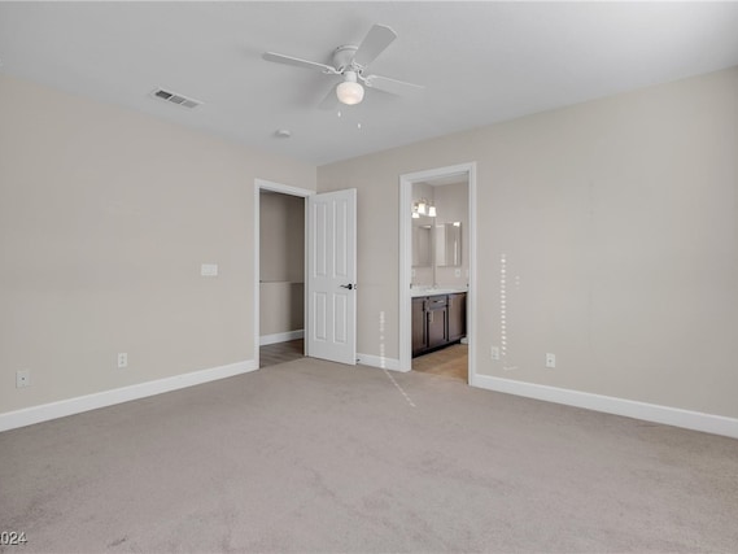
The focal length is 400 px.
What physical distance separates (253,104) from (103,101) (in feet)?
4.01

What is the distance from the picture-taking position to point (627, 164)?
314cm

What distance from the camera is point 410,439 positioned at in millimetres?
2713

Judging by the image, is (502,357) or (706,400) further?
(502,357)

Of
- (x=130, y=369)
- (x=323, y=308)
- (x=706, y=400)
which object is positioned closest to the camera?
(x=706, y=400)

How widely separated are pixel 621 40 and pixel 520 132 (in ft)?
4.14

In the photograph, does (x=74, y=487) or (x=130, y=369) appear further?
(x=130, y=369)

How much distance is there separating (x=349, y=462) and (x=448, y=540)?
2.67 feet

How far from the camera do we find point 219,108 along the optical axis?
345 centimetres

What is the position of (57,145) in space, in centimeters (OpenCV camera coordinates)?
(-241, -102, 312)

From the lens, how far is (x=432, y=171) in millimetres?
4274

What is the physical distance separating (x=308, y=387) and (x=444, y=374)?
1503 millimetres

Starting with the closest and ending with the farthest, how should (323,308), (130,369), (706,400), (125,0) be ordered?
(125,0), (706,400), (130,369), (323,308)

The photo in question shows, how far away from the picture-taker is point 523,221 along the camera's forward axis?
3.69m

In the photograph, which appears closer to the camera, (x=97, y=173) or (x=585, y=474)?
(x=585, y=474)

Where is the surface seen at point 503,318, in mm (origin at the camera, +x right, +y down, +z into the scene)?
(1269, 391, 3791)

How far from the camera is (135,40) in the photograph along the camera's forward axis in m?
2.44

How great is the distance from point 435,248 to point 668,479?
5104 millimetres

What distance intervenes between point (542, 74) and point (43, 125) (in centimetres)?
371

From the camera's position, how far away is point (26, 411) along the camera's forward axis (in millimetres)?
2946

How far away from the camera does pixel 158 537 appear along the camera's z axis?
1.70 m

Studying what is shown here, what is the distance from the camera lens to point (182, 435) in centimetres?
276

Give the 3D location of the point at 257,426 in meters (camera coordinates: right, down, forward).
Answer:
(-0.81, 1.08, 2.93)
